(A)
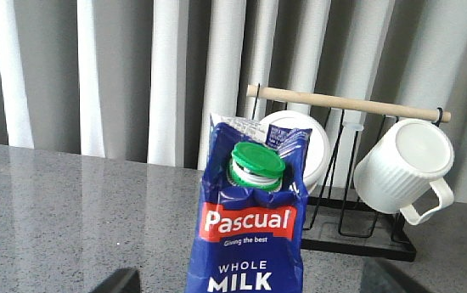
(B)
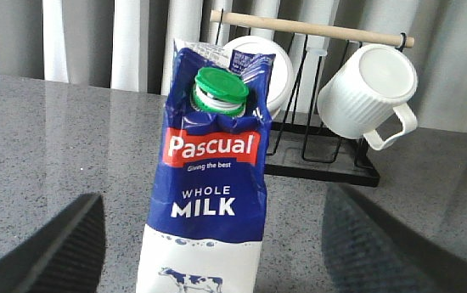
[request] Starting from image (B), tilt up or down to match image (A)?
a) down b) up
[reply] b)
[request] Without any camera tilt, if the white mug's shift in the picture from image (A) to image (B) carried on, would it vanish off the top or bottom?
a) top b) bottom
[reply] a)
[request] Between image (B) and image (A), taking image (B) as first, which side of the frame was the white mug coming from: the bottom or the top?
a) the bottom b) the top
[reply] b)
